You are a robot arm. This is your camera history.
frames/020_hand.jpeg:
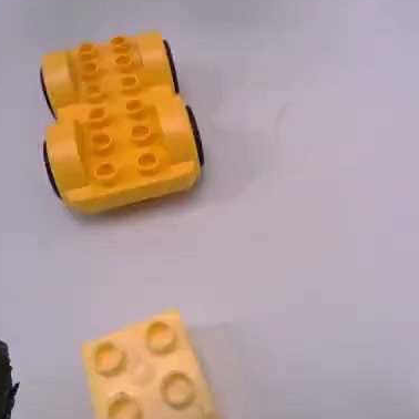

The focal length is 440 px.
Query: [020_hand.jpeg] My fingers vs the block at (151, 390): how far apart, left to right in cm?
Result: Left 1.9 centimeters.
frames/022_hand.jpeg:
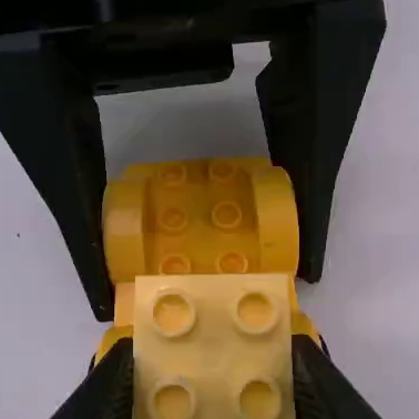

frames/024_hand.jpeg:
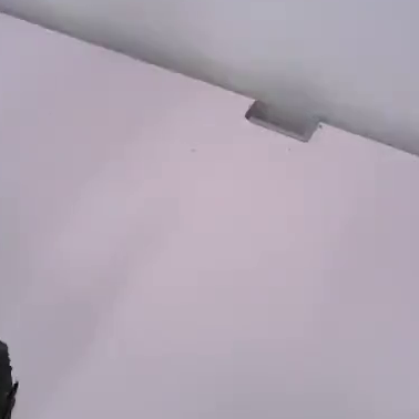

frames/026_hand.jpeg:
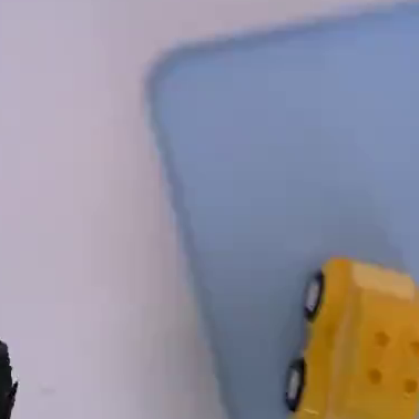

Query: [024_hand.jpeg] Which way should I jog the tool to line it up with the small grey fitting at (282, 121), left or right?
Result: Right.
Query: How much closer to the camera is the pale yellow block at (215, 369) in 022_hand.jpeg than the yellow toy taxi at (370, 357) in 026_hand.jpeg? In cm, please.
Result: 10.7 centimeters.
